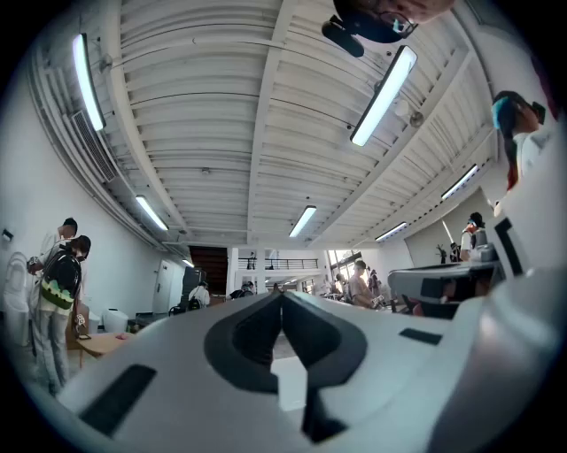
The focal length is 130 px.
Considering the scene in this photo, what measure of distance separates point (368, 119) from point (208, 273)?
17.265ft

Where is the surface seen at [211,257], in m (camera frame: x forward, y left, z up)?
(3.977, 2.308, -1.022)

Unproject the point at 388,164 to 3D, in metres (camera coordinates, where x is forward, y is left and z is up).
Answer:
(1.598, -1.598, 0.945)

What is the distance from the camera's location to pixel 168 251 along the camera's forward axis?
12.379 feet

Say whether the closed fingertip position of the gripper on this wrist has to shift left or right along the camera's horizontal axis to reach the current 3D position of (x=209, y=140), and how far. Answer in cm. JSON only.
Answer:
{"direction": "left", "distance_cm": 90.2}

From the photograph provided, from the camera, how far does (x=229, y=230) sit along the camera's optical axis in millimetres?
3068

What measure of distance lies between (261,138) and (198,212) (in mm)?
2133

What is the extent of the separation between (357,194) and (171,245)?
16.545 feet

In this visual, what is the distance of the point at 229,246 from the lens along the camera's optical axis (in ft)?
11.955

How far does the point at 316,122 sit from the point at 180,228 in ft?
11.510

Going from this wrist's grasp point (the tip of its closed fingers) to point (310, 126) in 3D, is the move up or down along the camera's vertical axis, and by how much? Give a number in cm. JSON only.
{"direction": "up", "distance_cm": 123.1}

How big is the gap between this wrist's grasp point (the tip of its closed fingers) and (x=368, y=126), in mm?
1673

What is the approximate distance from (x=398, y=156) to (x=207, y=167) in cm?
275.7

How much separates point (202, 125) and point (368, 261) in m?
7.055

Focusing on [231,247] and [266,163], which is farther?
[231,247]

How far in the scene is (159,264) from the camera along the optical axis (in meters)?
3.518

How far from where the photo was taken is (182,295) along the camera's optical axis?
2.826 m

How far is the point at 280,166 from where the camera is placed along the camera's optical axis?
5.995 ft

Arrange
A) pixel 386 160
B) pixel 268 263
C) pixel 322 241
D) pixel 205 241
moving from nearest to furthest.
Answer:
pixel 386 160, pixel 205 241, pixel 322 241, pixel 268 263

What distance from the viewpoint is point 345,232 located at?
3925 mm

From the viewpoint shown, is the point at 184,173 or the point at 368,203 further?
the point at 368,203

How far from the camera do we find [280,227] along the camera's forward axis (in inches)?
134.22

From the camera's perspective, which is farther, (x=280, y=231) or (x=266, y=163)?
(x=280, y=231)

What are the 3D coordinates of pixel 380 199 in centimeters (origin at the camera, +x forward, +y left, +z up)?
(257.7, -219.4, 60.7)

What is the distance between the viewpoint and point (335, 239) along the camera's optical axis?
4358 millimetres

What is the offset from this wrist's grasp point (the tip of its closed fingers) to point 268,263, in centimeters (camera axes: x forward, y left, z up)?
(603.9, 65.3, -168.4)

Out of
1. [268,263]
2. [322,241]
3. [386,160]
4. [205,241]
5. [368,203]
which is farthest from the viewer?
[268,263]
